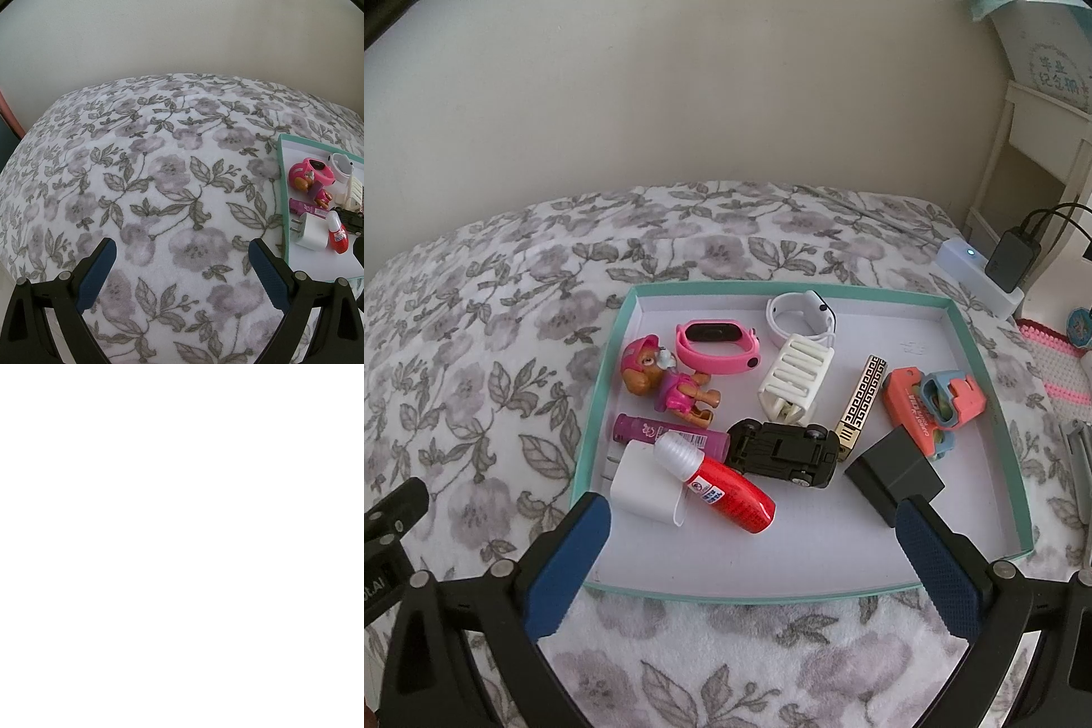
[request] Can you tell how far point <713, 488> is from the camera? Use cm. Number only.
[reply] 17.0
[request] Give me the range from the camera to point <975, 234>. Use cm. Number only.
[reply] 47.3
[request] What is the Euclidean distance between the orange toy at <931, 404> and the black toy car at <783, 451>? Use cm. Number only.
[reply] 10.8
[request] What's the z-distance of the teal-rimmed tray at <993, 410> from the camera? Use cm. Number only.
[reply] 20.5
